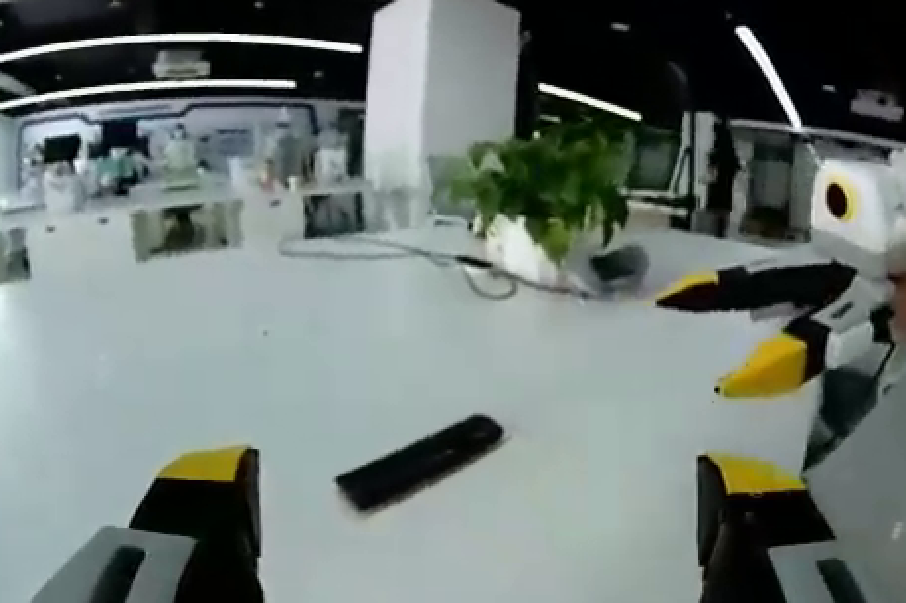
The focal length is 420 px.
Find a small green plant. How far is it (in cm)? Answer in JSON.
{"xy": [554, 180], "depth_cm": 73.2}
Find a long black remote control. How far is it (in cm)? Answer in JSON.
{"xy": [392, 477], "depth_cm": 27.0}
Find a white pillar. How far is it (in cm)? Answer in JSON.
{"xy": [442, 93], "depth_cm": 326.8}
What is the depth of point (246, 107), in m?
3.96
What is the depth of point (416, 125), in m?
3.29
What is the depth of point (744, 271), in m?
0.24
